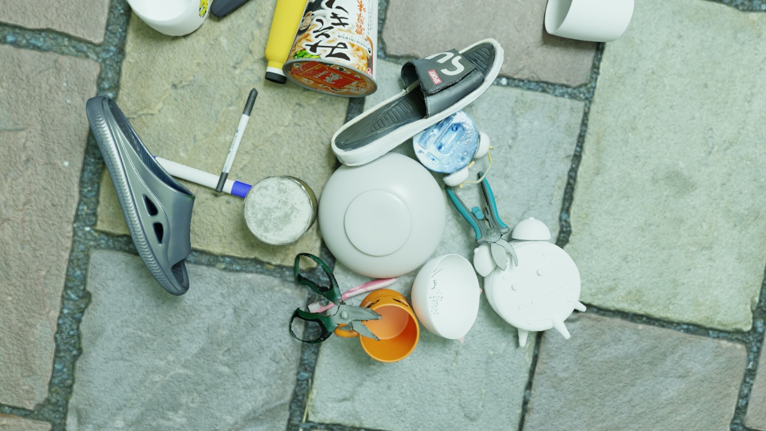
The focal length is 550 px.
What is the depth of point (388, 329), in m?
0.705
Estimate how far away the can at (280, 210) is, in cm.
73.7
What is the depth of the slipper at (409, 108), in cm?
71.7
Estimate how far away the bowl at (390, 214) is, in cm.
73.3
